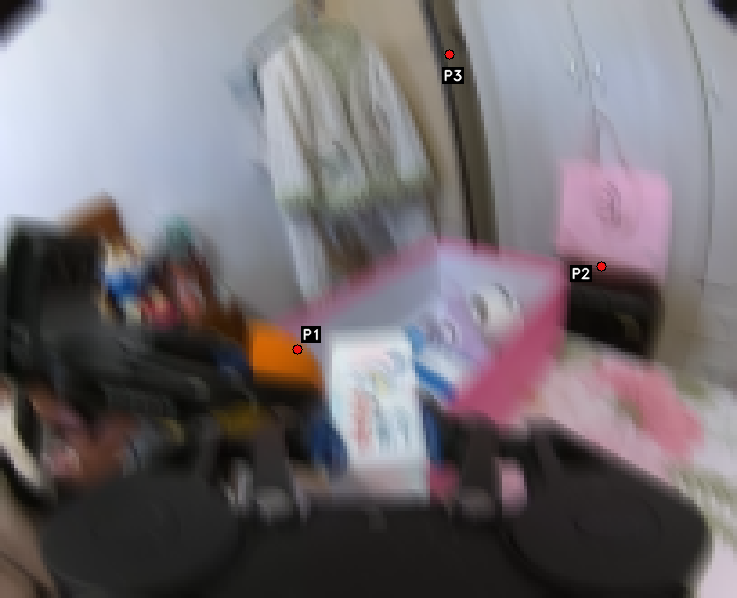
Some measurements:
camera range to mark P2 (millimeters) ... 741
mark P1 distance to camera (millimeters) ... 201
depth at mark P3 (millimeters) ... 943
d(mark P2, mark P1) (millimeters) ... 851
